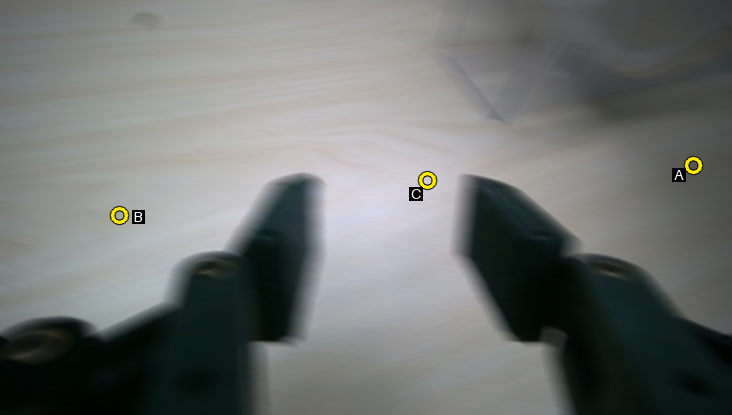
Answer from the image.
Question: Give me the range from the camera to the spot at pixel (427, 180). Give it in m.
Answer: Depth: 0.183 meters.

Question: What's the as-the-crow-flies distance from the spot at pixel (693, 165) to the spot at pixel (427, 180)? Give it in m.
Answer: ~0.164 meters

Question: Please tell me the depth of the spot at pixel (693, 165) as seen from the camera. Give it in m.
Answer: Maybe 0.216 meters.

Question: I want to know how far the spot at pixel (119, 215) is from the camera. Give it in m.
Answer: Depth: 0.152 meters.

